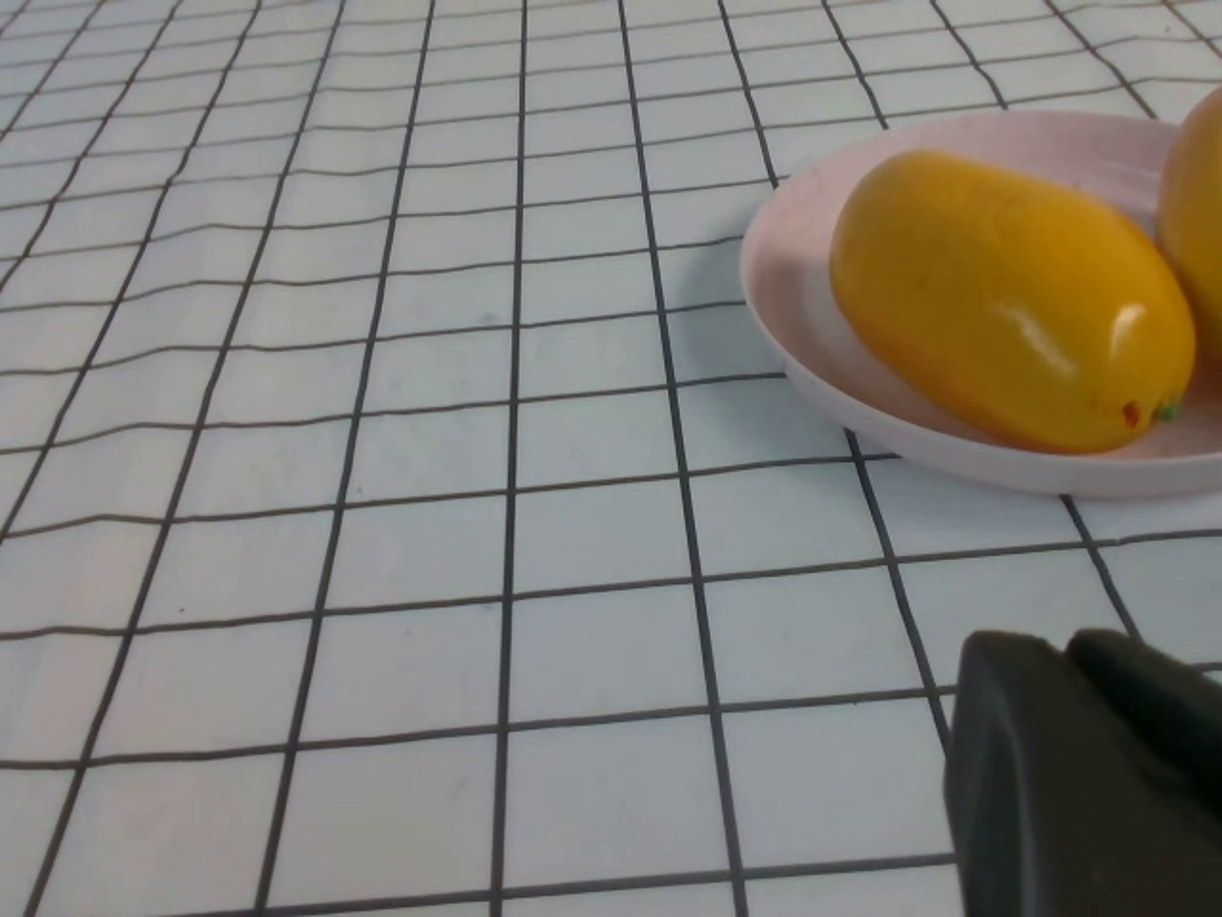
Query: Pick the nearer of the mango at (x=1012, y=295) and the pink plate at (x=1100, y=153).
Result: The mango
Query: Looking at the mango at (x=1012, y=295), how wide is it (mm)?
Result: 65 mm
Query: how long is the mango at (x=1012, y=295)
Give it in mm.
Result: 106 mm
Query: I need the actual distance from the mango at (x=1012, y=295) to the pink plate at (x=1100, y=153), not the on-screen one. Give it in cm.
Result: 15.1 cm
